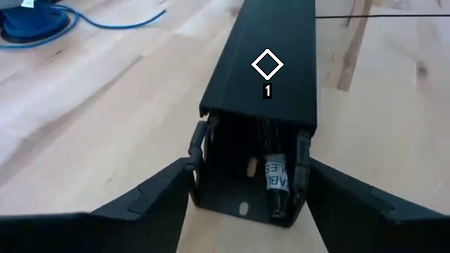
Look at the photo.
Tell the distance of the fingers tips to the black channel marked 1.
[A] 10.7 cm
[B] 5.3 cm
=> B
